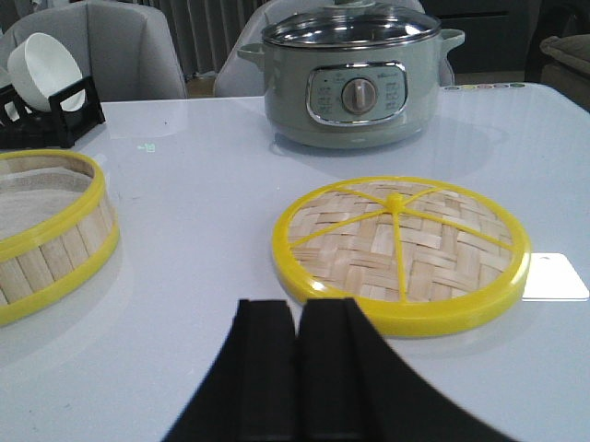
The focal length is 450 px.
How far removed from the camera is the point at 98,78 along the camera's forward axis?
100.2cm

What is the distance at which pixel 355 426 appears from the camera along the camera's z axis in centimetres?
7.4

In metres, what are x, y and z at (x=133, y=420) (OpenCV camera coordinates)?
(-0.097, 0.129, 0.280)

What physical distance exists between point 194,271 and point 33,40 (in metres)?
0.489

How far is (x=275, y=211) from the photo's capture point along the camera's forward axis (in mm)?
486

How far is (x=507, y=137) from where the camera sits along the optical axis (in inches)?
24.08

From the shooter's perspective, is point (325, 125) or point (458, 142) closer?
point (325, 125)

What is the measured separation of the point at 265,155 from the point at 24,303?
1.120ft

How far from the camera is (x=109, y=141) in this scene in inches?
27.51

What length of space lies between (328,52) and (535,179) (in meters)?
0.271

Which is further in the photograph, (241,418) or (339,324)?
(339,324)

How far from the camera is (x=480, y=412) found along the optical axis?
270 millimetres

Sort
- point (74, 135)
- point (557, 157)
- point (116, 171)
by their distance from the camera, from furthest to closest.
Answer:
point (74, 135) > point (116, 171) > point (557, 157)

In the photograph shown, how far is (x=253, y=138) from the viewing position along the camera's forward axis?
2.200ft

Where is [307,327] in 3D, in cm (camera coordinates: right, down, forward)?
(0.3, 2.6, 10.1)

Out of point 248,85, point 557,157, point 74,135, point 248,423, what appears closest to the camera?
point 248,423

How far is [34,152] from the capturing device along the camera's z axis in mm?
500

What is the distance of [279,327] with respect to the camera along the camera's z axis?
0.100 metres

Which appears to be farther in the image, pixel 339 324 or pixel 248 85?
pixel 248 85

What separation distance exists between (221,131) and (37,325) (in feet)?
1.370

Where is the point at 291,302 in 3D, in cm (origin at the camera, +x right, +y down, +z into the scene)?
(0.0, 7.3, 35.9)

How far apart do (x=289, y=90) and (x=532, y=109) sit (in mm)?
393

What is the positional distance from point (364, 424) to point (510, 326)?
293 millimetres
